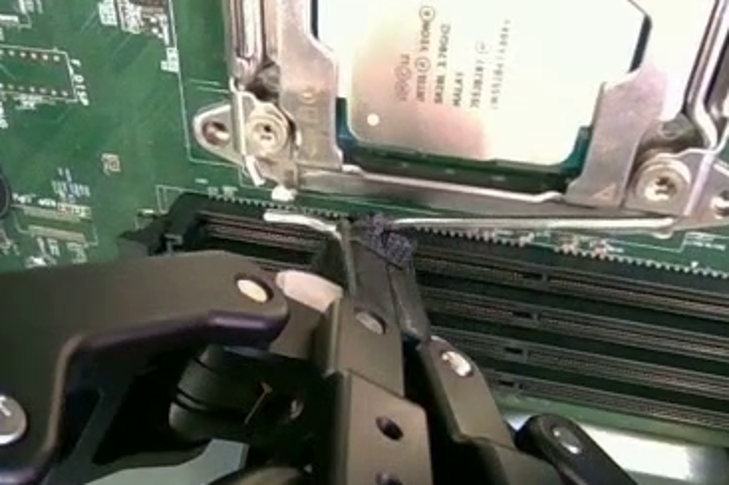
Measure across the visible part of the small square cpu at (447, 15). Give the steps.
Actual span ≈ 4.2 cm
Opposite edges: (342, 8), (622, 29)
Span in the image = sqrt((622 - 342)^2 + (29 - 8)^2) = 281 px
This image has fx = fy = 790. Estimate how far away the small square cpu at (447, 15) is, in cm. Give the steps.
Distance from the camera = focal length * actual span / span in the image = 790 * 4.2 / 281 = 11.8 cm
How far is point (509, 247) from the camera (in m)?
0.154
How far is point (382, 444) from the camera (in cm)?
9.2
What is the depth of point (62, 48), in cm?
15.3
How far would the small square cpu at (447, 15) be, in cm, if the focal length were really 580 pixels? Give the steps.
Distance from the camera = focal length * actual span / span in the image = 580 * 4.2 / 281 = 8.7 cm
